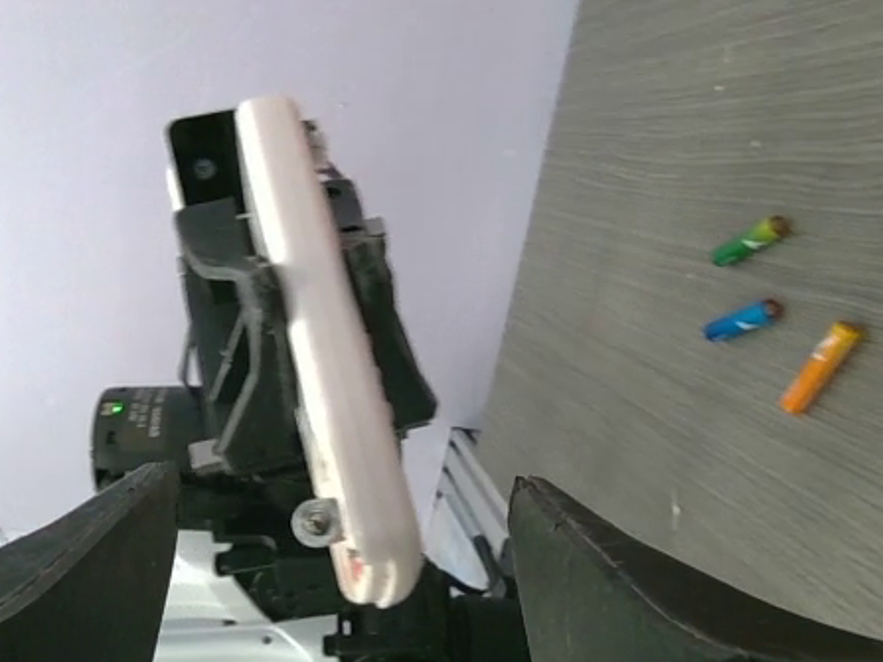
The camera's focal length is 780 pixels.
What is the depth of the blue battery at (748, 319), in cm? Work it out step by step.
Real size ≈ 3.9 cm
Opposite edges: (706, 336), (782, 306)
Size in pixels = √((782 − 706)² + (336 − 306)²) = 82 px
Depth = focal length × real size ÷ size in pixels = 780 × 3.9 ÷ 82 = 37.1 cm
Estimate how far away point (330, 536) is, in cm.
17.1
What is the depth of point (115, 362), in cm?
73.5
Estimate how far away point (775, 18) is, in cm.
37.4
